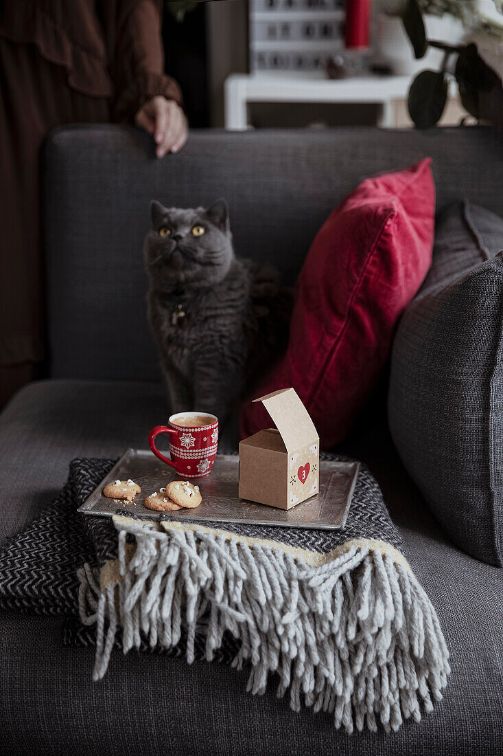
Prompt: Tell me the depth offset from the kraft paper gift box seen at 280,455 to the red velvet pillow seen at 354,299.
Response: 29 cm

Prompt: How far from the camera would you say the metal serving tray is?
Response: 141 cm

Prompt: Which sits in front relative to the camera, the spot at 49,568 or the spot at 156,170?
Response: the spot at 49,568

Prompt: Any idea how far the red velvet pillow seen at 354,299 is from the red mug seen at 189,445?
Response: 38 cm

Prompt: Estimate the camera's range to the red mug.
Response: 144 cm

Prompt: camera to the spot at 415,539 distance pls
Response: 150 cm

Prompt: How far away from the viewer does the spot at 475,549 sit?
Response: 145 cm

